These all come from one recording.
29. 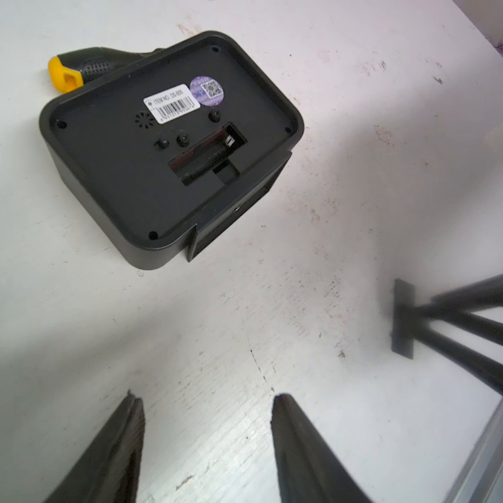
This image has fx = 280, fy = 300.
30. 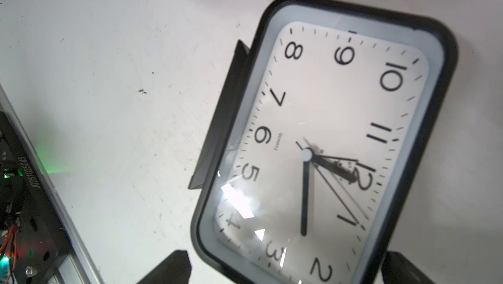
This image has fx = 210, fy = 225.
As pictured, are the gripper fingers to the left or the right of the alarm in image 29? Right.
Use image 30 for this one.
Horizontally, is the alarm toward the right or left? Right.
